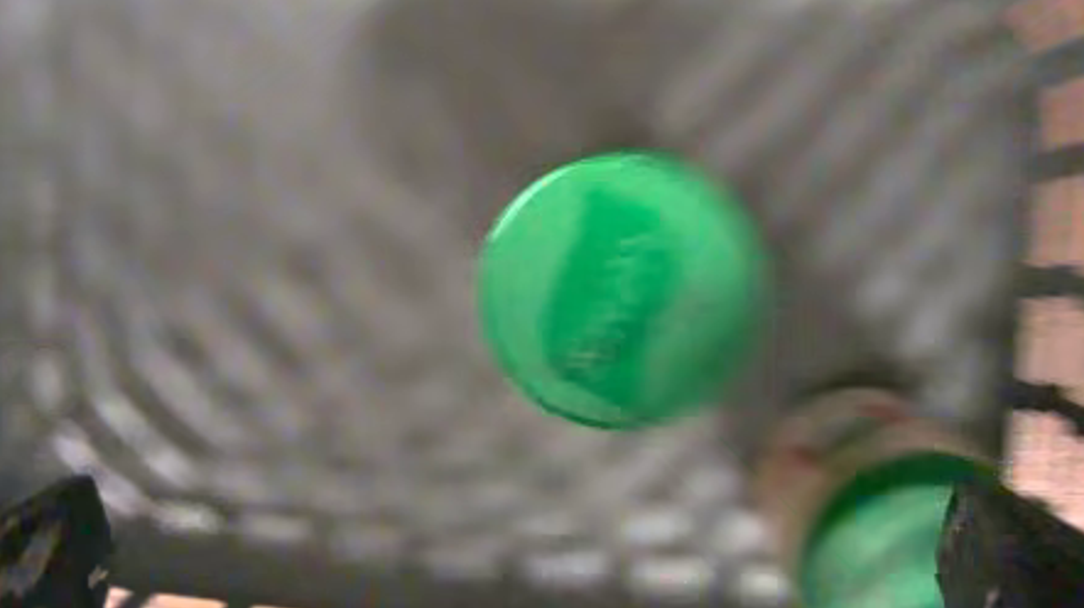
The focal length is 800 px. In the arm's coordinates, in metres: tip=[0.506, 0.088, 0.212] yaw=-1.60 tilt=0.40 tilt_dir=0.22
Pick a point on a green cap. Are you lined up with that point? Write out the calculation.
Green cap: pixel (621, 270)
Where the gripper would land: (578, 353)
Error right in the image ≈ 0.010 m
Error up in the image ≈ 0.020 m
Image right, in the arm's axes = (cos(yaw), sin(yaw)) = (cos(-1.60), sin(-1.60)) = (-0.029, -1.000)
Image up, in the arm's axes = (-sin(yaw), cos(yaw)) = (1.000, -0.029)
Move = error right × image right + error up × image up = 0.010 × (-0.029, -1.000) + 0.020 × (1.000, -0.029) = (0.020, -0.011) m
Target = tip + move = (0.506, 0.088) + (0.020, -0.011) = (0.526, 0.077) m
Length of the move = √(0.020² + (-0.011)²) = 0.023 m
Lined up (within 0.02 m)? 0.023 ≥ 0.02, so no
